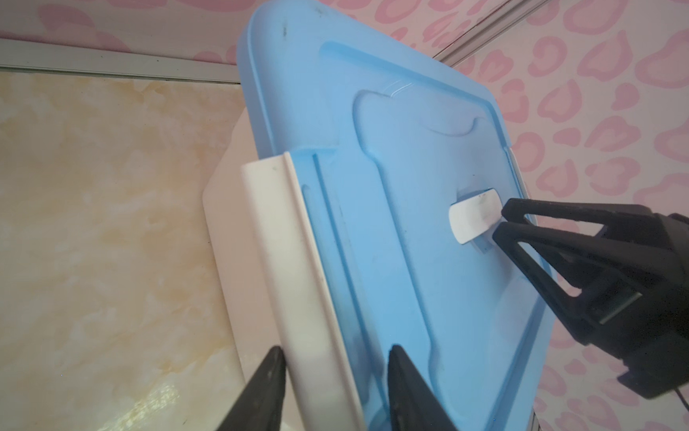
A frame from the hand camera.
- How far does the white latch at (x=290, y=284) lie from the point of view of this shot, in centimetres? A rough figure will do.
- 8 centimetres.
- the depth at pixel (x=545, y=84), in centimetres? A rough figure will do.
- 49 centimetres.
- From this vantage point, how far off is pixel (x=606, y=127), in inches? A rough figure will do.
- 18 inches.
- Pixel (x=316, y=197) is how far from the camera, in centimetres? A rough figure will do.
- 10 centimetres.
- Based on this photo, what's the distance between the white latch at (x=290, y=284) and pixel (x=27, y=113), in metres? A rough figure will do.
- 0.24 metres.
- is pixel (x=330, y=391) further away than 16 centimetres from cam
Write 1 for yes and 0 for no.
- 0
